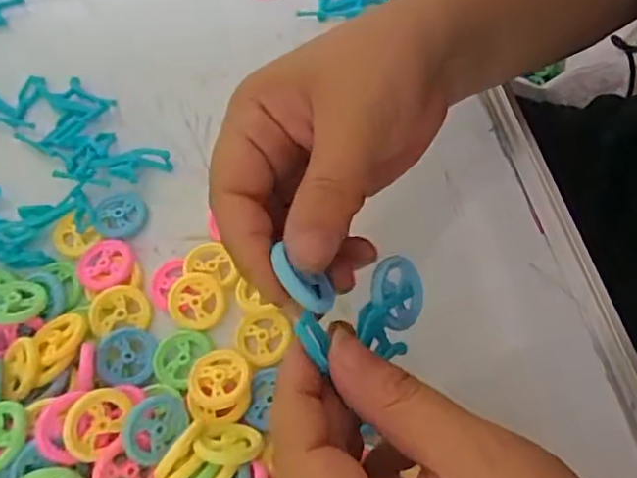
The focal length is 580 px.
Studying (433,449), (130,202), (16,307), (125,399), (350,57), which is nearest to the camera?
(433,449)

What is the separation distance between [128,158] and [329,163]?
0.198 m

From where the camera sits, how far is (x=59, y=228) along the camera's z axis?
34.8 cm

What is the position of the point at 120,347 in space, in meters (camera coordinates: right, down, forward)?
(-0.100, 0.054, 0.312)

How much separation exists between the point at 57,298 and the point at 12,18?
0.238 meters

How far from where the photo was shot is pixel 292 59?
0.225 meters

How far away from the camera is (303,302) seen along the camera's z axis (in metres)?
0.203

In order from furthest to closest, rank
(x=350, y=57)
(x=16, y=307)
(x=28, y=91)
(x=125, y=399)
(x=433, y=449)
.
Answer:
(x=28, y=91) → (x=16, y=307) → (x=125, y=399) → (x=350, y=57) → (x=433, y=449)

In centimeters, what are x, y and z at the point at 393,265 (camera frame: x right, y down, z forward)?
(3.1, 1.1, 23.4)

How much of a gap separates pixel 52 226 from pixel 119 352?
0.089 metres

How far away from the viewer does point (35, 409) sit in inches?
11.15

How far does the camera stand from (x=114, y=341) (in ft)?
1.025

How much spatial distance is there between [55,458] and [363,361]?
156 millimetres

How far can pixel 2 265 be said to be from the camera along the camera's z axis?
345 millimetres

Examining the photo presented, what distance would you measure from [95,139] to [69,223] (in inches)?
2.25

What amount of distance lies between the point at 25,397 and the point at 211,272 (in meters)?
0.101

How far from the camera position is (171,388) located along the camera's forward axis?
11.96 inches

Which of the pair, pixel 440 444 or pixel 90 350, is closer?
pixel 440 444

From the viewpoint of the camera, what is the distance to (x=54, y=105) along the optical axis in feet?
1.266

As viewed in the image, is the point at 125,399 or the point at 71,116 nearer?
the point at 125,399

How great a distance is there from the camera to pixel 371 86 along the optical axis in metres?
0.218

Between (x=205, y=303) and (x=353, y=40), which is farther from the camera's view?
(x=205, y=303)

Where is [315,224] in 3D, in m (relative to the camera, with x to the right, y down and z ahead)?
(-0.001, -0.005, 0.202)
